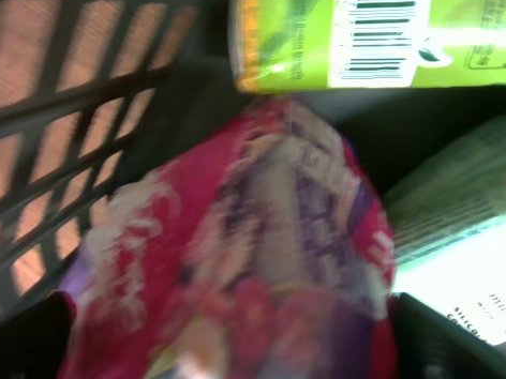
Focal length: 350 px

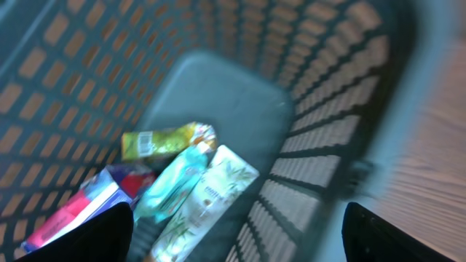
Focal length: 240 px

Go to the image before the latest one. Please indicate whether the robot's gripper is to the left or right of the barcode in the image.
left
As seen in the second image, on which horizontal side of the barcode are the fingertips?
right
